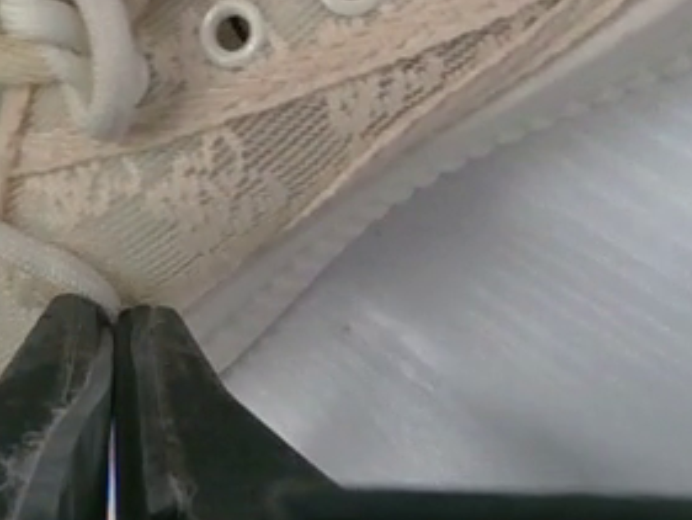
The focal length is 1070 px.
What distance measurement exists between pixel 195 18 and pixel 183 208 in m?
0.02

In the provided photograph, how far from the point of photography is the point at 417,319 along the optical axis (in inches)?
7.46

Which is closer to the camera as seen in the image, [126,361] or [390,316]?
[126,361]

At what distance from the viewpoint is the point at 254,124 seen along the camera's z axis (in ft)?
0.43

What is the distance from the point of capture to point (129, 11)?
0.13 m

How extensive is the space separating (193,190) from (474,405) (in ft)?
0.24

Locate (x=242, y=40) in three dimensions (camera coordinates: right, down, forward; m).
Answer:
(-0.013, -0.027, 0.132)

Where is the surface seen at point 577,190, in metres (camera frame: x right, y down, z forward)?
(0.035, -0.011, 0.176)

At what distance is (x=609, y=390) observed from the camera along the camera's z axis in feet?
0.58

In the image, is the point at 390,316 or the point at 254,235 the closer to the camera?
the point at 254,235

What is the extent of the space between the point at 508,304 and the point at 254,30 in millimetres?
74

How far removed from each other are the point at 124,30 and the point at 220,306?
0.05 metres

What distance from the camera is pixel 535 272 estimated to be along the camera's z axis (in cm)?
18.0

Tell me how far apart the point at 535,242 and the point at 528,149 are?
0.049 feet

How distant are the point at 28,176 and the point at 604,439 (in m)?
0.10

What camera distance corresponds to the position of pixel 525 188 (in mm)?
179

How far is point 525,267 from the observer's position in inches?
7.11

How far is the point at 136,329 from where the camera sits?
13.2 cm

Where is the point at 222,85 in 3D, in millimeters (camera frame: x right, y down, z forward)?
(-16, -22, 131)

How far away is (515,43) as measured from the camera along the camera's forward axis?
127 mm
